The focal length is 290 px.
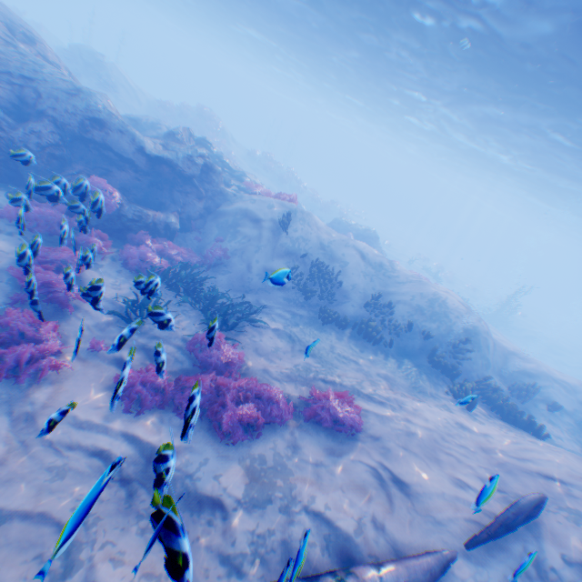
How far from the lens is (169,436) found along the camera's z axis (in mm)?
6168

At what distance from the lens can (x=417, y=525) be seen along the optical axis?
5430 millimetres

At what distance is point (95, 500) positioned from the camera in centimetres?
175

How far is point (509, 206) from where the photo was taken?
54.2 meters

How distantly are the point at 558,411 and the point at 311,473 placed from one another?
1264 cm

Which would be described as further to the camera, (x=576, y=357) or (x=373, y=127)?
(x=373, y=127)

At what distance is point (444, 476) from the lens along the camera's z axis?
250 inches

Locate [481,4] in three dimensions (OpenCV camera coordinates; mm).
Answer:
(6772, -10198, 10344)

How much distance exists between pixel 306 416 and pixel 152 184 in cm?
1102

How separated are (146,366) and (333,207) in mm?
33602

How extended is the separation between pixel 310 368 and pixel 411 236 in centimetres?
5629

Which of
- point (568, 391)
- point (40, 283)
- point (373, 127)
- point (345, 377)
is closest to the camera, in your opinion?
point (40, 283)

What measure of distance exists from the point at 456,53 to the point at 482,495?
18.6 m

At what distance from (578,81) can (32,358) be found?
20.2 meters

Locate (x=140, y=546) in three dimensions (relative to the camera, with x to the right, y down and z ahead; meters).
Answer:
(-2.36, 4.00, 4.57)

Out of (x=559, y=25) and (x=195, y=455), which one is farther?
(x=559, y=25)

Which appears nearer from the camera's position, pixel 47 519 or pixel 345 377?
pixel 47 519

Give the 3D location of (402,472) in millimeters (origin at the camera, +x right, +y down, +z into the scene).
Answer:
(2419, 3940, 6320)

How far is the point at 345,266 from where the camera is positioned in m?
14.2

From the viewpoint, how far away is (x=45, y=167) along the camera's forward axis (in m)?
9.67

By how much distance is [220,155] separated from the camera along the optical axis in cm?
1661

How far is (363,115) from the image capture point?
4156cm

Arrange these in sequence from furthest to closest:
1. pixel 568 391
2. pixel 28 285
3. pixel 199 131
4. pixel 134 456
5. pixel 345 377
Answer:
pixel 199 131 → pixel 568 391 → pixel 345 377 → pixel 134 456 → pixel 28 285
